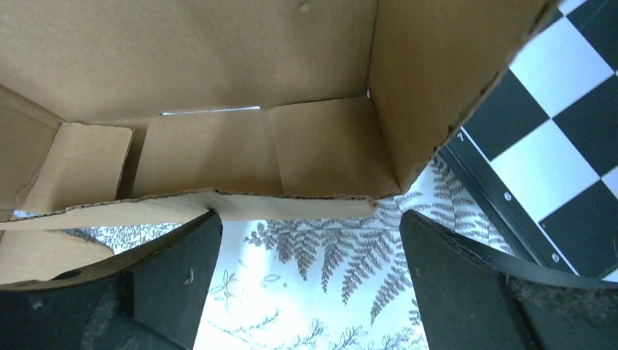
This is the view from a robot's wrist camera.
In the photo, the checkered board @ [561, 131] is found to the right of the gripper.
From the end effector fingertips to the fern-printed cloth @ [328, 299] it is 5.4 cm.
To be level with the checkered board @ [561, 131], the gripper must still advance 3.0 cm.
